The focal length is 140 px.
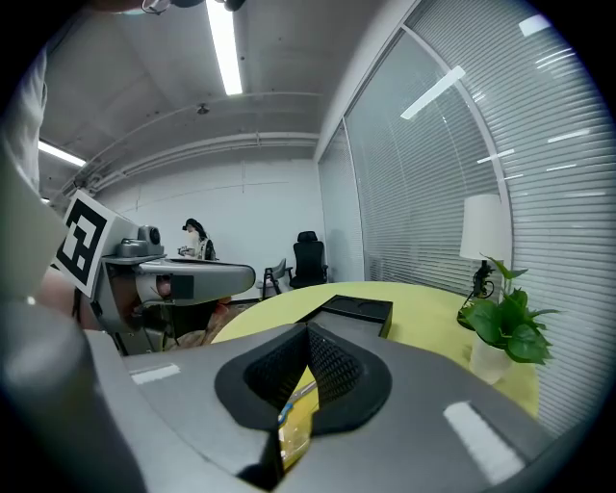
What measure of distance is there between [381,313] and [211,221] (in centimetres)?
276.9

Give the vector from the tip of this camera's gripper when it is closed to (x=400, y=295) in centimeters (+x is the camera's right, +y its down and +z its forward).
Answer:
(44.6, 17.2, 49.9)

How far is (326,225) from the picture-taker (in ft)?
7.459

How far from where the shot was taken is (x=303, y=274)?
7.786ft

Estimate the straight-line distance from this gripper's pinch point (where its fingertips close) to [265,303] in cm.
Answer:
64.7

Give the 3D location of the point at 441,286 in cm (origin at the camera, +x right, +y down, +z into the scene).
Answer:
(70.4, 20.5, 59.8)

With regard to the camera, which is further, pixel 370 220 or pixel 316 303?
pixel 370 220

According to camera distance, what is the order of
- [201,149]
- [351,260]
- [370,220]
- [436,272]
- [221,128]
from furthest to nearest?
[221,128] > [201,149] > [351,260] > [370,220] > [436,272]

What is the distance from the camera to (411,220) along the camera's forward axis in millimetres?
776

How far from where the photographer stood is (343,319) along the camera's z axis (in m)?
0.374

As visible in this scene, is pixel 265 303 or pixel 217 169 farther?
pixel 217 169

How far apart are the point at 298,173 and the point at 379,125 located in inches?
72.04

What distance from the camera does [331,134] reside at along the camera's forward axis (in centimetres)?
158.6

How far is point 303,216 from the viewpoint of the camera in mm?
2508

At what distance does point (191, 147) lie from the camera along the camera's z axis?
5.433 feet

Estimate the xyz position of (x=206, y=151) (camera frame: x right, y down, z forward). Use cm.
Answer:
(-167.7, -158.5, 184.4)

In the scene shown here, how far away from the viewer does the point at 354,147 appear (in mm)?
1234

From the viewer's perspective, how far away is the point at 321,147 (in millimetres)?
2018

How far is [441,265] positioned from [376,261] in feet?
1.866

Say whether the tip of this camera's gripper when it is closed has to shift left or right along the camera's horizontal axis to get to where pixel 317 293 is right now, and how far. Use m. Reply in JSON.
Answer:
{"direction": "right", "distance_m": 0.055}

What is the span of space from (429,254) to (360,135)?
1.169 metres

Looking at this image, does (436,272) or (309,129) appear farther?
(309,129)

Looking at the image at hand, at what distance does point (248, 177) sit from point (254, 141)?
64.2 centimetres

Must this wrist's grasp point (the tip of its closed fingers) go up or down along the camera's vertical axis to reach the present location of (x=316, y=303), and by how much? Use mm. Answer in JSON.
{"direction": "down", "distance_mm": 202}

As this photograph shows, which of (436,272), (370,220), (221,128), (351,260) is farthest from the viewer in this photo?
(221,128)

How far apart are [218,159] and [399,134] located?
2.893m

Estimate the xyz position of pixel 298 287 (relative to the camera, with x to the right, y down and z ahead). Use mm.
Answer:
(-135, 561, 2015)
